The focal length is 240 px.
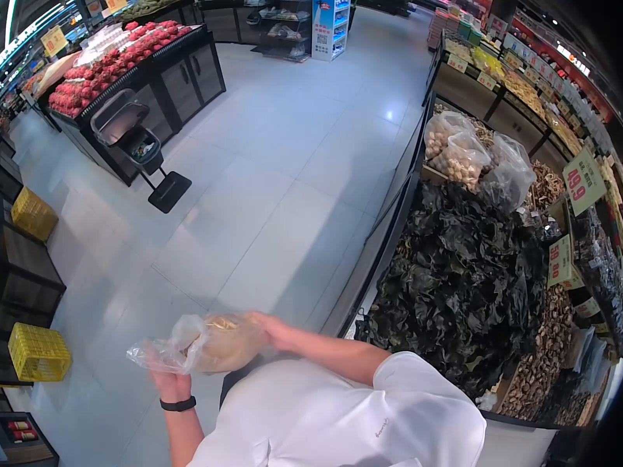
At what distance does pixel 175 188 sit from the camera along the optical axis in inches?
71.52

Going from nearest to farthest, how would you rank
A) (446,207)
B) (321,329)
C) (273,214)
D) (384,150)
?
(446,207)
(321,329)
(273,214)
(384,150)

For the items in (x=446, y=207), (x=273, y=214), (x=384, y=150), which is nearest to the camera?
(x=446, y=207)

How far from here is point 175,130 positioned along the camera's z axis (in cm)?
200.5

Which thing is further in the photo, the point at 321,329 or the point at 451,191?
the point at 321,329

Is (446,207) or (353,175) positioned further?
(353,175)

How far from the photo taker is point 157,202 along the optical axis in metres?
1.749

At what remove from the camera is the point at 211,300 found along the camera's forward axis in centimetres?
152.9

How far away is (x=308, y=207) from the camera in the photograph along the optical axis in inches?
78.43

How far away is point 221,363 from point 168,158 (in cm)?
217.7

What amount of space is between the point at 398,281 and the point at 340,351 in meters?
0.367

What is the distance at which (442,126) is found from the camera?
84.7 centimetres

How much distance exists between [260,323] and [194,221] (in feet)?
4.959

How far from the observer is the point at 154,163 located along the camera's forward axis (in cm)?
132.9

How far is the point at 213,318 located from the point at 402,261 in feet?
1.904

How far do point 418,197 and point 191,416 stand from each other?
976mm

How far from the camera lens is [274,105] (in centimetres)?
233.6

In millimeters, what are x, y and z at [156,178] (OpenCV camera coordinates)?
(-1305, -483, 1683)

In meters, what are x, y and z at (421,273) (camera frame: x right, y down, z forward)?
(0.331, 0.116, 0.655)

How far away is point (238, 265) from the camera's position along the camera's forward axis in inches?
68.08

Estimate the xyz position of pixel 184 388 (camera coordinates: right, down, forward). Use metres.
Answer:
(-0.228, 0.292, 0.331)

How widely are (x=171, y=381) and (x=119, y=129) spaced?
1.399m

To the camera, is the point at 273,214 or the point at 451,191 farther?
the point at 273,214
